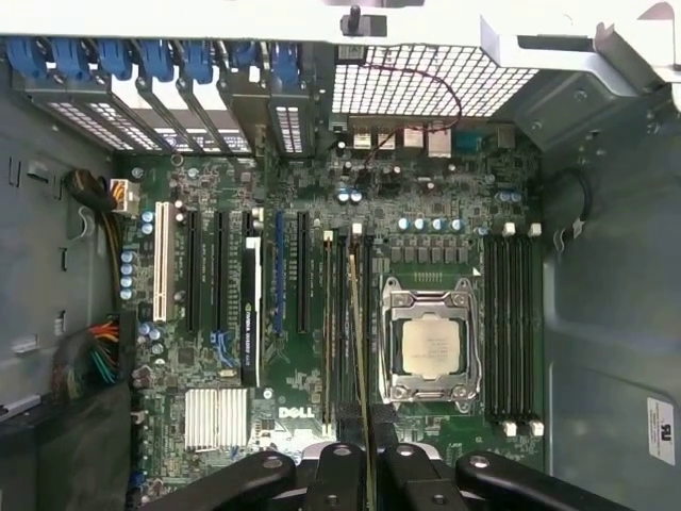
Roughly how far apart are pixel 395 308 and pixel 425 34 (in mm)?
193

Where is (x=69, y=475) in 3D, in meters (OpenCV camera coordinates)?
(-0.142, 0.112, 0.217)

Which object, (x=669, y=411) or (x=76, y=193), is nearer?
(x=669, y=411)

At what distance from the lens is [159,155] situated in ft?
1.045

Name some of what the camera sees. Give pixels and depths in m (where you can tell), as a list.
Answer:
- ram (359, 352)
- processor socket (431, 345): 0.316 m

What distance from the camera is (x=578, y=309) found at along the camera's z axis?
29.0cm

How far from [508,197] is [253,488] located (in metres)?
0.291

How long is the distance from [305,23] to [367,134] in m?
0.142

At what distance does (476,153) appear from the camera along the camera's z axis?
332mm

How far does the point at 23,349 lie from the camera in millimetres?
218

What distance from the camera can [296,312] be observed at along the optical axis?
318 mm

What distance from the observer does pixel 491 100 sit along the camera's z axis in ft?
0.874

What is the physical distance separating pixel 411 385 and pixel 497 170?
18.1 cm

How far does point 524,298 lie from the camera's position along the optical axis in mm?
326

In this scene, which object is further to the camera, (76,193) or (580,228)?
(580,228)

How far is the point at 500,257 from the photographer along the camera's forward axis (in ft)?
1.071

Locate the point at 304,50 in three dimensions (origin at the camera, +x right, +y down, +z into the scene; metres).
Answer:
(-0.017, -0.103, 0.205)

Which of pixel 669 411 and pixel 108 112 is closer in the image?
pixel 669 411
